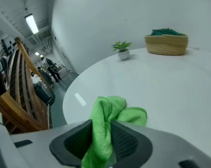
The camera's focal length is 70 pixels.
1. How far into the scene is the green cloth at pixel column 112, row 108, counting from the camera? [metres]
Around 0.120 meters.
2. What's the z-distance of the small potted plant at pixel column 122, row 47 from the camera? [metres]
Around 0.321 meters.
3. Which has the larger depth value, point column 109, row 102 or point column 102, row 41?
Point column 102, row 41.
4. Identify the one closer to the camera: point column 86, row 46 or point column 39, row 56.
Point column 86, row 46.
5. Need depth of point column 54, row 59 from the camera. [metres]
Around 3.582 meters.
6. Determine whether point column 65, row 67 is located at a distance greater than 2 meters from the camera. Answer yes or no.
Yes.
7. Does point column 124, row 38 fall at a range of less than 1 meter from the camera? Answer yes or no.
Yes.
